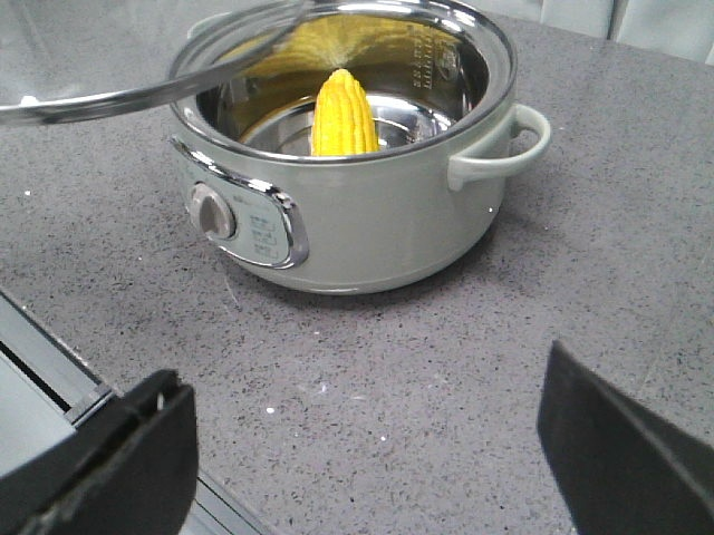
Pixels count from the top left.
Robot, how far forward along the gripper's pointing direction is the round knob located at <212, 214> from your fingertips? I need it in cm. About 24 centimetres along the axis.
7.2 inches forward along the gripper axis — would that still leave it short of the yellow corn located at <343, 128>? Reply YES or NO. YES
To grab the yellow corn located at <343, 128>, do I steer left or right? Left!
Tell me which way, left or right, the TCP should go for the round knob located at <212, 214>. Left, judging by the image.
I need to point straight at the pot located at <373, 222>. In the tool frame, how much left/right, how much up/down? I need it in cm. Go 1 centimetre right and 3 centimetres down.
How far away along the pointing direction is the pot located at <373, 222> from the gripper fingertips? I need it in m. Roughly 0.22 metres.
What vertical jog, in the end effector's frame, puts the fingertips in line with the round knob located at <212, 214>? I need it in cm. Move the gripper 3 centimetres down.
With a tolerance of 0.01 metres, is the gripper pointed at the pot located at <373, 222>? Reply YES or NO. NO
